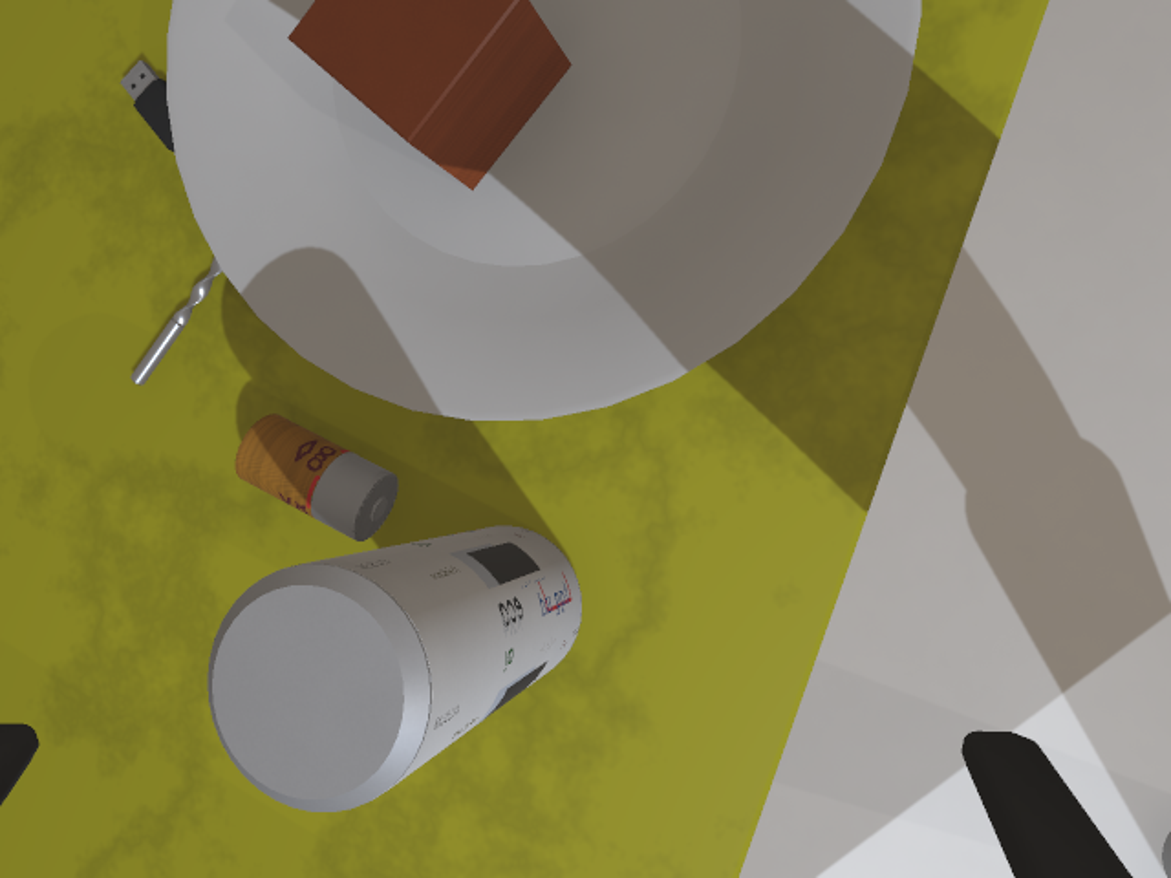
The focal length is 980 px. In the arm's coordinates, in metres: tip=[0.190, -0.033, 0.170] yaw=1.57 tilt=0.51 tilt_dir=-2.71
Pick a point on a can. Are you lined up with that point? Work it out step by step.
Can: at (385, 659)
Spot straight below the gripper: (731, 546)
Error right in the picture ≈ -0.058 m
Error up in the picture ≈ -0.013 m
Picture right, in the arm's axes = (cos(yaw), sin(yaw)) = (cos(1.57), sin(1.57)) = (0.001, 1.000)
Picture up, in the arm's axes = (-sin(yaw), cos(yaw)) = (-1.000, 0.001)
Move = error right · picture right + error up · picture up = -0.058 · (0.001, 1.000) + (-0.013) · (-1.000, 0.001) = (0.013, -0.058) m
Target = tip + move = (0.190, -0.033) + (0.013, -0.058) = (0.203, -0.091) m
Distance to move = √(0.013² + (-0.058)²) = 0.059 m
Lined up (within 0.02 m)? 0.059 ≥ 0.02, so no
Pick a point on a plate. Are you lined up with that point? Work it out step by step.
Plate: at (573, 216)
Spot straight below the gripper: (731, 546)
Error right in the picture ≈ -0.052 m
Error up in the picture ≈ 0.110 m
Picture right, in the arm's axes = (cos(yaw), sin(yaw)) = (cos(1.57), sin(1.57)) = (0.001, 1.000)
Picture up, in the arm's axes = (-sin(yaw), cos(yaw)) = (-1.000, 0.001)
Move = error right · picture right + error up · picture up = -0.052 · (0.001, 1.000) + 0.110 · (-1.000, 0.001) = (-0.110, -0.052) m
Target = tip + move = (0.190, -0.033) + (-0.110, -0.052) = (0.080, -0.085) m
Distance to move = √((-0.110)² + (-0.052)²) = 0.122 m
Lined up (within 0.02 m)? 0.122 ≥ 0.02, so no
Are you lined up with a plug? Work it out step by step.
Plug: at (150, 99)
Spot straight below the gripper: (731, 546)
Error right in the picture ≈ -0.214 m
Error up in the picture ≈ 0.163 m
Picture right, in the arm's axes = (cos(yaw), sin(yaw)) = (cos(1.57), sin(1.57)) = (0.001, 1.000)
Picture up, in the arm's axes = (-sin(yaw), cos(yaw)) = (-1.000, 0.001)
Move = error right · picture right + error up · picture up = -0.214 · (0.001, 1.000) + 0.163 · (-1.000, 0.001) = (-0.163, -0.214) m
Target = tip + move = (0.190, -0.033) + (-0.163, -0.214) = (0.027, -0.247) m
Distance to move = √((-0.163)² + (-0.214)²) = 0.269 m
Lined up (within 0.02 m)? 0.269 ≥ 0.02, so no
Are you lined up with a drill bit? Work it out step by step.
Drill bit: at (174, 328)
Spot straight below the gripper: (731, 546)
Error right in the picture ≈ -0.206 m
Error up in the picture ≈ 0.077 m
Picture right, in the arm's axes = (cos(yaw), sin(yaw)) = (cos(1.57), sin(1.57)) = (0.001, 1.000)
Picture up, in the arm's axes = (-sin(yaw), cos(yaw)) = (-1.000, 0.001)
Move = error right · picture right + error up · picture up = -0.206 · (0.001, 1.000) + 0.077 · (-1.000, 0.001) = (-0.077, -0.206) m
Target = tip + move = (0.190, -0.033) + (-0.077, -0.206) = (0.113, -0.239) m
Distance to move = √((-0.077)² + (-0.206)²) = 0.220 m
Lined up (within 0.02 m)? 0.220 ≥ 0.02, so no
